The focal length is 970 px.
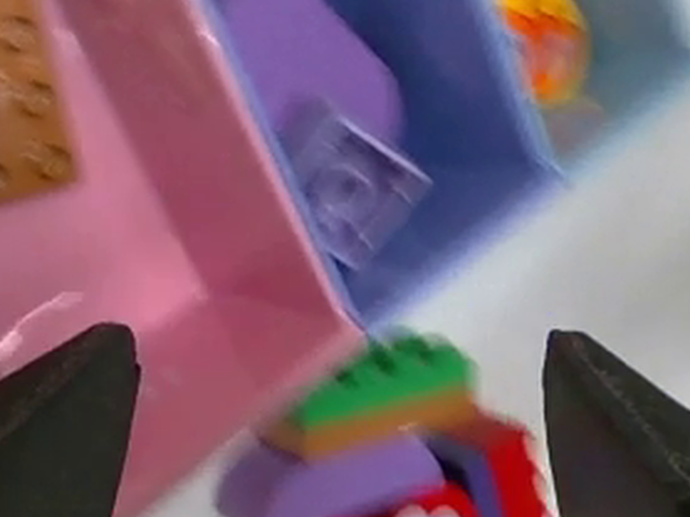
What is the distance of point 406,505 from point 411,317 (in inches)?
2.61

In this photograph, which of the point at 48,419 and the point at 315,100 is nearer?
the point at 48,419

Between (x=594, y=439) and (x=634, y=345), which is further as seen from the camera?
(x=634, y=345)

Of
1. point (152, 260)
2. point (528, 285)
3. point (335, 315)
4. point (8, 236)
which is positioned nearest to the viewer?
point (335, 315)

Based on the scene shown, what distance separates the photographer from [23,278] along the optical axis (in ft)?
0.838

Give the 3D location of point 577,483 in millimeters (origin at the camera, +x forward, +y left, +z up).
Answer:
(123, -30, -29)

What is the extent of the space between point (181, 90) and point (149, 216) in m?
0.058

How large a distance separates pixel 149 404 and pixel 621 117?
153 mm

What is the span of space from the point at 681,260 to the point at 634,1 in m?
0.155

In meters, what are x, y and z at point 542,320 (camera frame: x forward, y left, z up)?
(0.374, -0.076, -0.024)

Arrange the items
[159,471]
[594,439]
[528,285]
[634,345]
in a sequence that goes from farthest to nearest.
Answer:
[634,345]
[528,285]
[159,471]
[594,439]

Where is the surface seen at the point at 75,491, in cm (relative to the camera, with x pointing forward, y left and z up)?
(12.6, 3.4, -3.0)

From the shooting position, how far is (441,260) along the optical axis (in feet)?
0.791

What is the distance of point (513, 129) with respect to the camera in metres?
0.262

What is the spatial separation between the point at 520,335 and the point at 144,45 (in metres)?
0.197

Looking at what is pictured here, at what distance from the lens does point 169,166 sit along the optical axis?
255mm

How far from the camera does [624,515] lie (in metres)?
0.101

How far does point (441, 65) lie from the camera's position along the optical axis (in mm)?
269

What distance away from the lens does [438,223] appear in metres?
0.257

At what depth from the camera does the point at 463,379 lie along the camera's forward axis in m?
0.309

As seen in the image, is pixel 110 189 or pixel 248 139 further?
pixel 110 189

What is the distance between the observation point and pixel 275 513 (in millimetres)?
274

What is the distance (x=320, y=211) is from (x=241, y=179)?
31 mm
